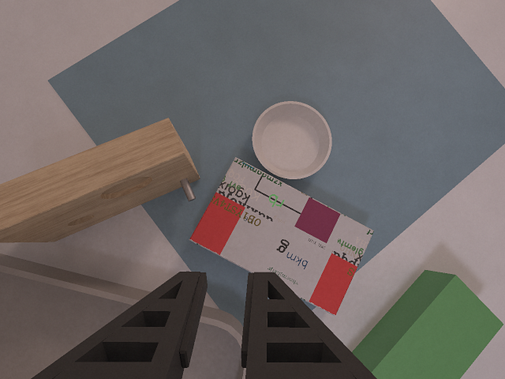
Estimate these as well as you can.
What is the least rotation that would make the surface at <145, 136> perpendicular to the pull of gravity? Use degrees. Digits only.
0

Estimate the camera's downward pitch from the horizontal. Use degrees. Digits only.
81

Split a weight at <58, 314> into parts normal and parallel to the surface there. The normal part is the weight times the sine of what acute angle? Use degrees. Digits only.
90

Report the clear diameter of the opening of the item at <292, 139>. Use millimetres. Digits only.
63

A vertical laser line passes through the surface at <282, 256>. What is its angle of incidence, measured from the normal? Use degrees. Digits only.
0

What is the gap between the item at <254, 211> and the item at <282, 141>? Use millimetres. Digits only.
4

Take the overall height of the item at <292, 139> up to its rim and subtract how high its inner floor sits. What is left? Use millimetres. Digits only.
11

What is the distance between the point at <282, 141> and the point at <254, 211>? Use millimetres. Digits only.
70

